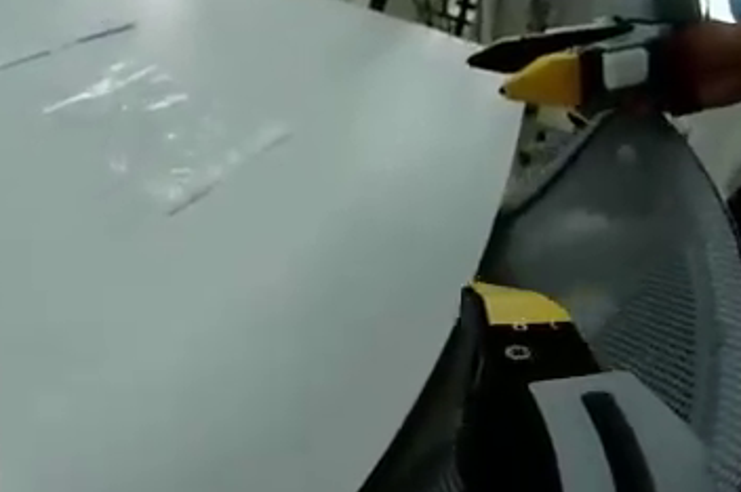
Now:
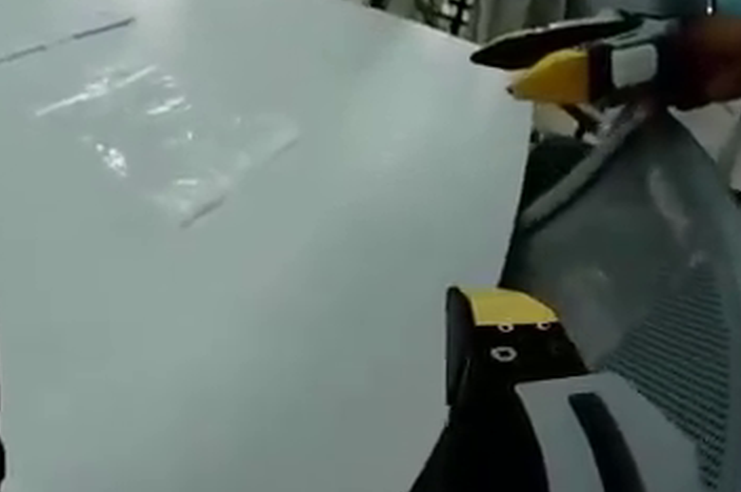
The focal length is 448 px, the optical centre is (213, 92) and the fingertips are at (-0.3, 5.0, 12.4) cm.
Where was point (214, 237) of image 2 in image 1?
[208, 235]
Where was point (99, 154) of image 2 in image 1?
[98, 154]
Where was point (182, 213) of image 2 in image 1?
[173, 205]
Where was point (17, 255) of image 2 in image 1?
[13, 255]
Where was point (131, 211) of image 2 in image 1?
[126, 210]
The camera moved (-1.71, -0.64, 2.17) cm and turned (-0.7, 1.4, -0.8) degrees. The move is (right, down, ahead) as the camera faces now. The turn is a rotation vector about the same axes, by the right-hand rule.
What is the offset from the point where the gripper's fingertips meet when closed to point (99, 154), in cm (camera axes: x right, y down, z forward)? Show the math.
In image 1: (98, 154)
Lens distortion: too large to triangulate
Estimated depth ≈ 37.3 cm
Right of the camera ≈ -9.7 cm
Down from the camera ≈ 5.3 cm
Offset = (right, down, depth) − fingertips = (-9.7, 5.3, 37.3) − (-0.3, 5.0, 12.4) = (-9.4, 0.3, 24.9) cm
Is that point where the fingertips would close? no
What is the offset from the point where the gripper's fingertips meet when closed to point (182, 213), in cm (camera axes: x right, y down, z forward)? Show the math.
In image 1: (173, 205)
Lens distortion: small
With the camera's turn undone = (173, 205) rotated by (0.7, -1.4, 0.8) degrees = (161, 199)
Parallax in x = 161 − 182 = -21 px
Pixels from centre = 161 − 213 = -52 px
Depth = (focal length × move right − pixels from centre × move ahead) ÷ parallax = (448 × (-1.71) − (-52) × 2.17) ÷ (-21) = (-766.08 − (-112.84)) ÷ (-21) = -653.24 ÷ (-21) = 31.1 cm
Right of the camera ≈ -2.2 cm
Down from the camera ≈ 8.6 cm
Offset = (right, down, depth) − fingertips = (-2.2, 8.6, 31.1) − (-0.3, 5.0, 12.4) = (-1.9, 3.6, 18.7) cm
Is that point where the fingertips would close? no
